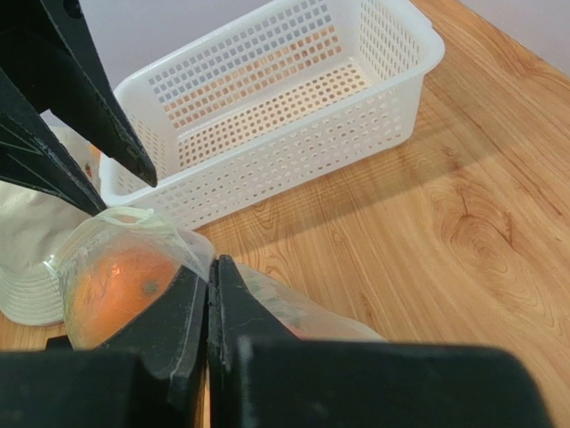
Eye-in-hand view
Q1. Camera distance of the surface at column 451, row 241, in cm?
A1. 42.5

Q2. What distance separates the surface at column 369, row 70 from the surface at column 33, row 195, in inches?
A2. 16.5

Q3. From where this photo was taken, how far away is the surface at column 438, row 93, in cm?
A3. 55.1

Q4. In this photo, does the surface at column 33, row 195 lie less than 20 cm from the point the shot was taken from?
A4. no

